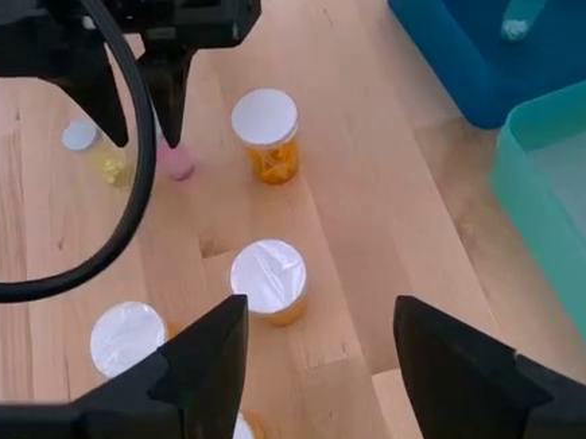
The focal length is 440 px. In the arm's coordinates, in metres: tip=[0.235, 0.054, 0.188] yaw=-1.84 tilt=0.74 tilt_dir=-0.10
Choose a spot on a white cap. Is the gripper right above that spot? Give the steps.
White cap: pixel (128, 334)
Going straight down, the gripper lands at: (347, 379)
Offset right in the image ≈ -0.122 m
Offset up in the image ≈ 0.019 m
Image right, in the arm's axes = (cos(yaw), sin(yaw)) = (cos(-1.84), sin(-1.84)) = (-0.266, -0.964)
Image up, in the arm's axes = (-sin(yaw), cos(yaw)) = (0.964, -0.266)
Move = offset right × image right + offset up × image up = -0.122 × (-0.266, -0.964) + 0.019 × (0.964, -0.266) = (0.051, 0.113) m
Goal = tip + move = (0.235, 0.054) + (0.051, 0.113) = (0.286, 0.167) m
Distance to move = √(0.051² + 0.113²) = 0.124 m
Lined up (within 0.02 m)? 0.124 ≥ 0.02, so no
